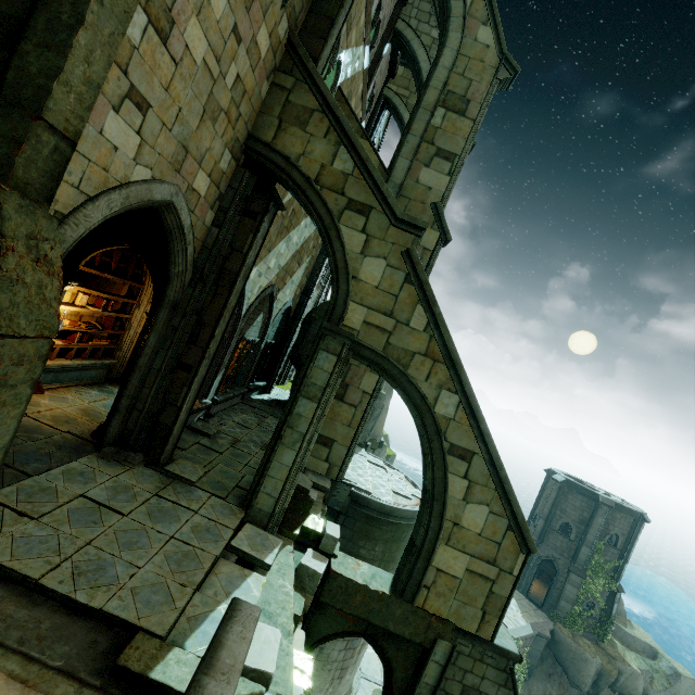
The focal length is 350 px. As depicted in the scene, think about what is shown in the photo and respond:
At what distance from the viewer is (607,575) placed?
2553 centimetres

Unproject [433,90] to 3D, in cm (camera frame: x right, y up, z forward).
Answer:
(299, 888, 1202)

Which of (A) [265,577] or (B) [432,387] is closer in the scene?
(A) [265,577]

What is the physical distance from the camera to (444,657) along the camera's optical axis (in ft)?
25.0

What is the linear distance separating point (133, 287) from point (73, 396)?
160 inches

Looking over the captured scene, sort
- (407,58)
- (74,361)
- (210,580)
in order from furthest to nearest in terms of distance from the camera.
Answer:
(407,58)
(74,361)
(210,580)

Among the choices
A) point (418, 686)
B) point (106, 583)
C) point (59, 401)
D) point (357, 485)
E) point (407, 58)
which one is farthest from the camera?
point (407, 58)

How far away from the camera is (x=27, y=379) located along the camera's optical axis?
4297 millimetres

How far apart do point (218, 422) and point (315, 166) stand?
909cm

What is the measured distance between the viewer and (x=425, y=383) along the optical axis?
7.77m

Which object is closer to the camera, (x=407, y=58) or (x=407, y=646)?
(x=407, y=646)

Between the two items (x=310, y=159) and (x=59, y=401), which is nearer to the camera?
(x=310, y=159)

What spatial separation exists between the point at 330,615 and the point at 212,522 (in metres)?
3.52

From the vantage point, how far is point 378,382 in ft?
39.1

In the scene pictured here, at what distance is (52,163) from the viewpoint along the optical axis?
4.14 m

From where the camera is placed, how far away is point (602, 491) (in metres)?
30.2

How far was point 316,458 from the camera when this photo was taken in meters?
12.0

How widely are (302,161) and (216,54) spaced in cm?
242

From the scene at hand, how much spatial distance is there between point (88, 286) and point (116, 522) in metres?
7.42

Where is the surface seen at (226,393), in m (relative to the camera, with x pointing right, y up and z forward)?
(-4.85, -1.85, 13.91)

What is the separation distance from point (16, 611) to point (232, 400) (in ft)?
36.3

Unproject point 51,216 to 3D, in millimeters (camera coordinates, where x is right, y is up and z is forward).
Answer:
(-3672, 1624, 4312)

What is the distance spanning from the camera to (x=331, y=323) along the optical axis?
25.6 ft
